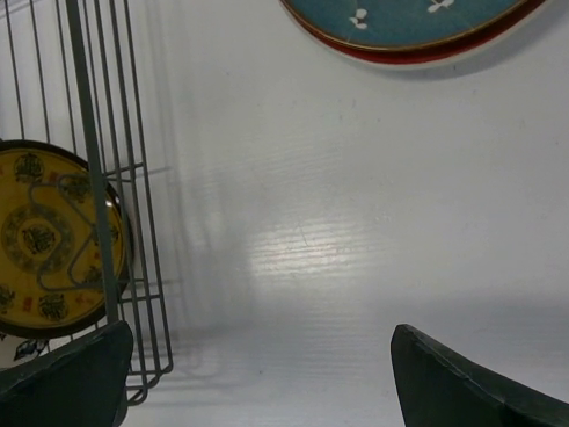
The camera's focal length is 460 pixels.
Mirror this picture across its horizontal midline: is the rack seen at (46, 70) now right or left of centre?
left
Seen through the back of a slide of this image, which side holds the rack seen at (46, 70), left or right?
right
